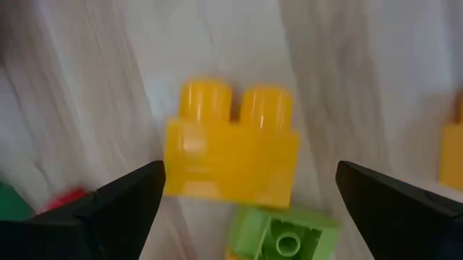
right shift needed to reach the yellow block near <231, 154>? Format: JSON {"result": false}
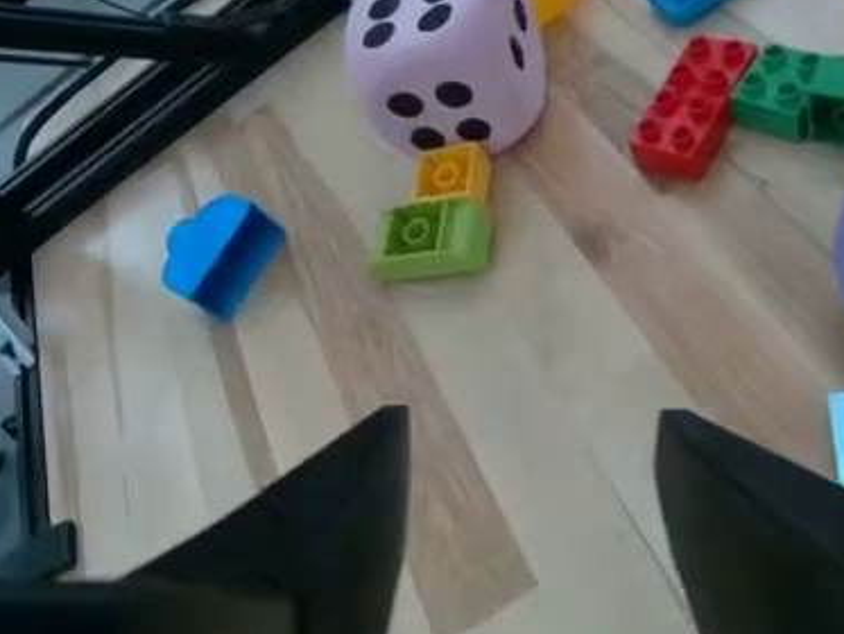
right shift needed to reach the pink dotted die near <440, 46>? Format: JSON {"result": false}
